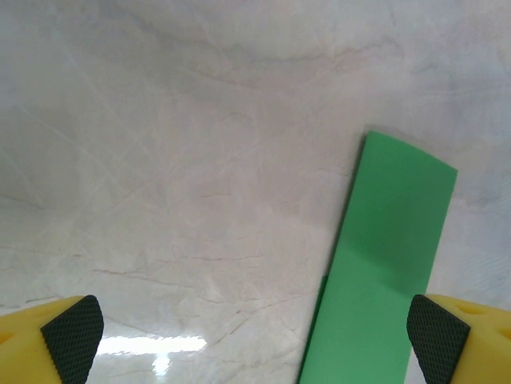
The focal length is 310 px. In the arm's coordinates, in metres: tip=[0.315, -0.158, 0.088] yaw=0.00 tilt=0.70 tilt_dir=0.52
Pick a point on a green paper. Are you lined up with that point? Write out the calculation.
Green paper: at (398, 203)
Where the gripper would land if lowered vertically: (166, 252)
Error right in the image ≈ 0.177 m
Error up in the image ≈ 0.008 m
Image right, in the arm's axes = (cos(yaw), sin(yaw)) = (cos(0.00), sin(0.00)) = (1.000, 0.000)
Image up, in the arm's axes = (-sin(yaw), cos(yaw)) = (0.000, 1.000)
Move = error right · image right + error up · image up = 0.177 · (1.000, 0.000) + 0.008 · (0.000, 1.000) = (0.177, 0.008) m
New position = tip + move = (0.315, -0.158) + (0.177, 0.008) = (0.492, -0.150) m
Length of the move = √(0.177² + 0.008²) = 0.177 m
Lined up (within 0.02 m)? 0.177 ≥ 0.02, so no
